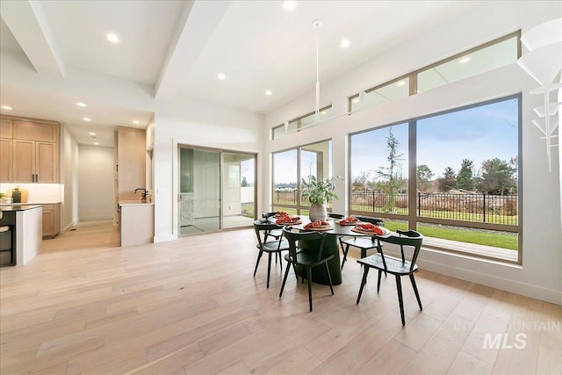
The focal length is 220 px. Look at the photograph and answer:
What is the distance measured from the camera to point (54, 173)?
559 centimetres

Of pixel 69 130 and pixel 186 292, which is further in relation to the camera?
pixel 69 130

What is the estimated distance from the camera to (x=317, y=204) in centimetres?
306

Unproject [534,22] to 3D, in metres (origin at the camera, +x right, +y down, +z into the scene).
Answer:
(2.97, -1.93, 2.53)

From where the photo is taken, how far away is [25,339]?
1823 mm

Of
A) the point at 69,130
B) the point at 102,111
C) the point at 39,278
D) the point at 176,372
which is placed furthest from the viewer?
the point at 69,130

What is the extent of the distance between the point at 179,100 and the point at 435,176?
5.75 metres

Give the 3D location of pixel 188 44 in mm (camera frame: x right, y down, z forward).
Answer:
(-1305, -2017, 3041)

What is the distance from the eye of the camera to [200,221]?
19.4ft

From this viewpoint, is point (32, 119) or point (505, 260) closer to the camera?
point (505, 260)

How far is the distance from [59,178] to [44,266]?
3342 millimetres

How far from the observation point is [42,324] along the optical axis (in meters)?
2.02

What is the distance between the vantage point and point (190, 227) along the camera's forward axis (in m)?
5.73

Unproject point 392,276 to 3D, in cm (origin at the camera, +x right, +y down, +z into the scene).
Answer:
(158, 126, 306)

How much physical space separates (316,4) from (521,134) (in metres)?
3.02

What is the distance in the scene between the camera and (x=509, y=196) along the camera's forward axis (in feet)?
9.21

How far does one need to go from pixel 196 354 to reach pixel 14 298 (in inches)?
100

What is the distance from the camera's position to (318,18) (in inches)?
118

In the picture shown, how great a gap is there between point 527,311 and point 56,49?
720cm

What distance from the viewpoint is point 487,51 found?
293cm

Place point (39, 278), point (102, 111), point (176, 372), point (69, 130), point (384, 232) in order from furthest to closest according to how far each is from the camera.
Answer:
1. point (69, 130)
2. point (102, 111)
3. point (39, 278)
4. point (384, 232)
5. point (176, 372)

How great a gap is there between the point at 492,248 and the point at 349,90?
11.8ft

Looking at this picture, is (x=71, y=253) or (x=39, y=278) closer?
(x=39, y=278)
